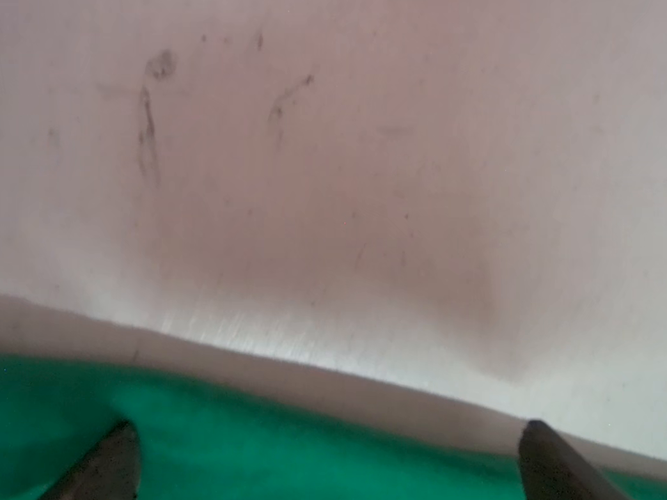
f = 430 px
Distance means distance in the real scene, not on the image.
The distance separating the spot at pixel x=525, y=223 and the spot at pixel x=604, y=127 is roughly 1.0 in.
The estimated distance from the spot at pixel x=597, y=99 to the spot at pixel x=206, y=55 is 3.3 in.
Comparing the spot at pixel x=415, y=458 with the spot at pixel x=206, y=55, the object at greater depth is the spot at pixel x=415, y=458.
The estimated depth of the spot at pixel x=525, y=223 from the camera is 3.9 in.
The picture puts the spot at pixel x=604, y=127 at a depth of 3.7 in.
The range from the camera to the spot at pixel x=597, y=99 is 3.6 in.
